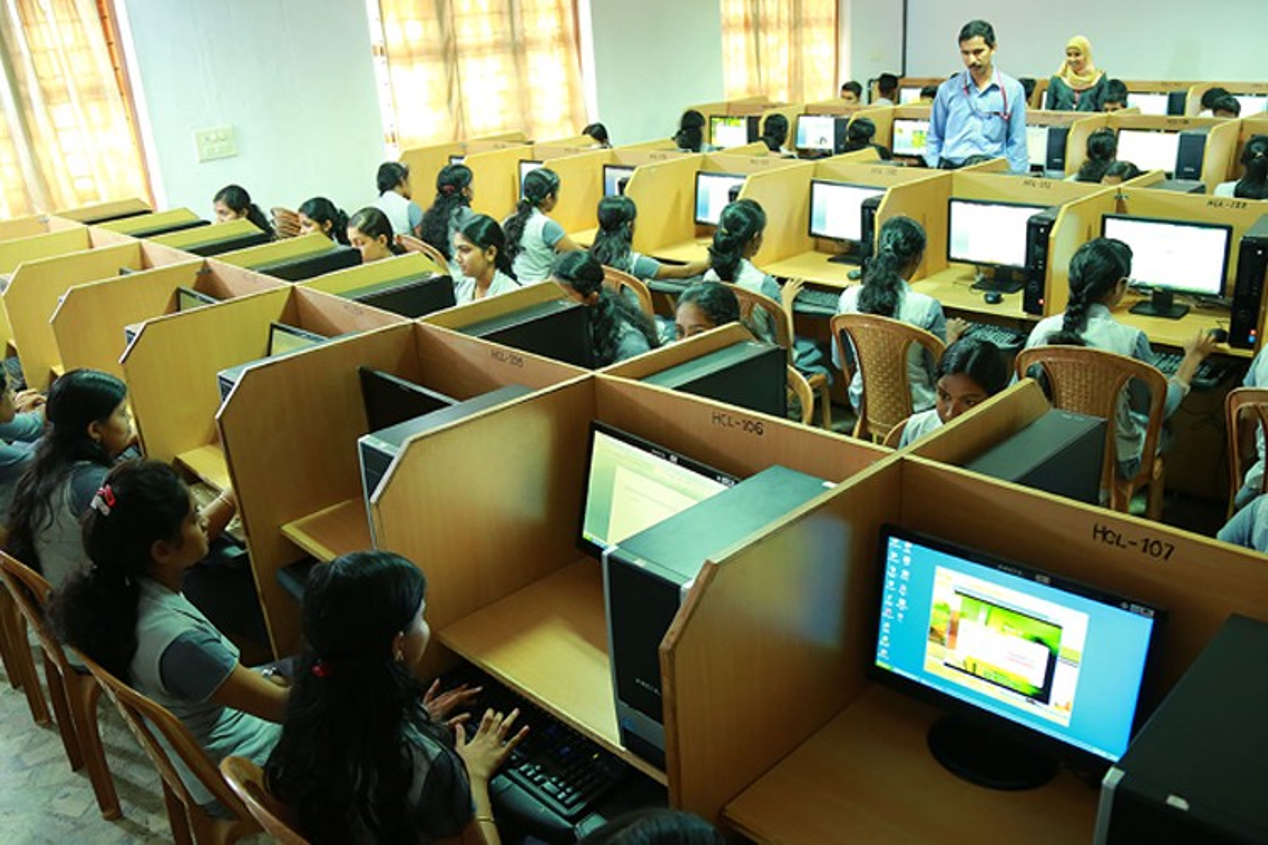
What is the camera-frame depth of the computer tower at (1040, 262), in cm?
384.4
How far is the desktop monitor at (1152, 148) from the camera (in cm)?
613.7
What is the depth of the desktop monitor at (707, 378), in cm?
227.7
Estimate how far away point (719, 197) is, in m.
5.436
